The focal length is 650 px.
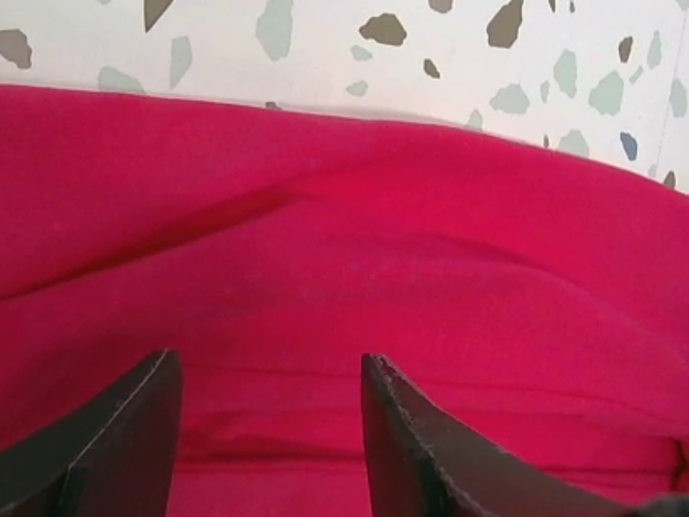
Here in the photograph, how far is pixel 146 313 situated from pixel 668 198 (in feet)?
0.80

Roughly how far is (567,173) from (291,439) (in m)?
0.15

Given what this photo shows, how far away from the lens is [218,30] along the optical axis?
7.59 inches

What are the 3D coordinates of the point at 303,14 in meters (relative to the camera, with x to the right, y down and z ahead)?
(-0.013, -0.078, 0.208)

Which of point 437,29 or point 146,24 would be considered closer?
point 146,24

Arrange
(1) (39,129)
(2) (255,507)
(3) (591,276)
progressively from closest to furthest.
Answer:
1. (1) (39,129)
2. (2) (255,507)
3. (3) (591,276)

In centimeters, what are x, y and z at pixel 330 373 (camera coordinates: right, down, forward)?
(-0.5, 3.8, 21.4)

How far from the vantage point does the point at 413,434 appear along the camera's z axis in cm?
9.6

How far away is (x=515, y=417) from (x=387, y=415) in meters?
0.18

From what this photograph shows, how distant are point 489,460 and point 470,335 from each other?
15.9 cm

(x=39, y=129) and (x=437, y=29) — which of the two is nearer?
(x=39, y=129)

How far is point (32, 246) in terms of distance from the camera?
0.16 metres

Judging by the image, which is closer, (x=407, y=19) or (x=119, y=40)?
(x=119, y=40)

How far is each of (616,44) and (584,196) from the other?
7.2 cm

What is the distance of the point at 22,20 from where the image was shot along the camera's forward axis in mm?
164

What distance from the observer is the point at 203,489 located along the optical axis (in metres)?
0.19

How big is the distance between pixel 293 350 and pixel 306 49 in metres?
0.10

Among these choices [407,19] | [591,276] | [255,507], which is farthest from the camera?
[591,276]

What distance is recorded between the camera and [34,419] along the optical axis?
16.2 centimetres

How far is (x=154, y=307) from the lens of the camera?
6.87 inches

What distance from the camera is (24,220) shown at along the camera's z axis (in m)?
0.16

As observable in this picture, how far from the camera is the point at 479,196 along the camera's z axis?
0.816 ft

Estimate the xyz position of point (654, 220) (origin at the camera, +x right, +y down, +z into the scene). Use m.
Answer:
(0.139, -0.017, 0.301)
